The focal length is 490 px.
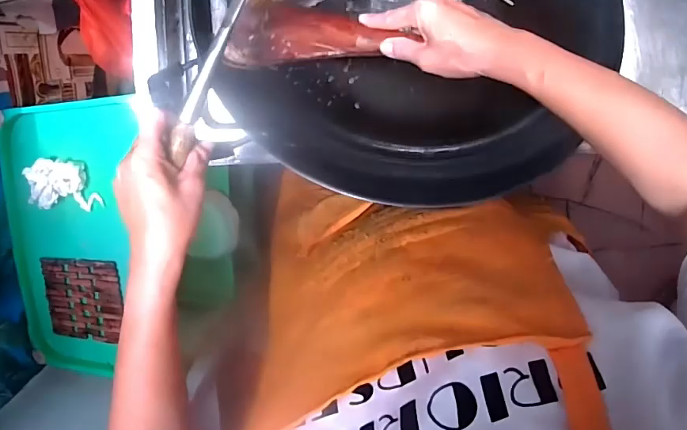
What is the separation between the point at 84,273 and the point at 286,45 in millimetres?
515

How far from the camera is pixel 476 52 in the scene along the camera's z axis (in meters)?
0.373

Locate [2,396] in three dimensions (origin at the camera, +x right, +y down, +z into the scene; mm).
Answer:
(-577, 324, 645)

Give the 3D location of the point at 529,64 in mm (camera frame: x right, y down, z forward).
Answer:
(149, -116, 351)

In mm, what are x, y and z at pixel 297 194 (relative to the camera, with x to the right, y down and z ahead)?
(-69, -31, 732)

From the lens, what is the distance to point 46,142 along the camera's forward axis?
667 millimetres

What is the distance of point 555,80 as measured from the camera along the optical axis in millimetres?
339

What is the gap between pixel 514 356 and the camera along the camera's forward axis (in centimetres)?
22.2

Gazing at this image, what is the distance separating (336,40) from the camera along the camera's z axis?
1.544ft

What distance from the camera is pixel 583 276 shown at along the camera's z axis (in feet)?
1.204

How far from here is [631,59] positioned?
1.699 ft

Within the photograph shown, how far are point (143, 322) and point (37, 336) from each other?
0.565 meters

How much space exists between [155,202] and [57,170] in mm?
411

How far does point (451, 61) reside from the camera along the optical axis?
1.260 ft

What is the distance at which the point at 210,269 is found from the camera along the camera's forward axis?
101.1cm
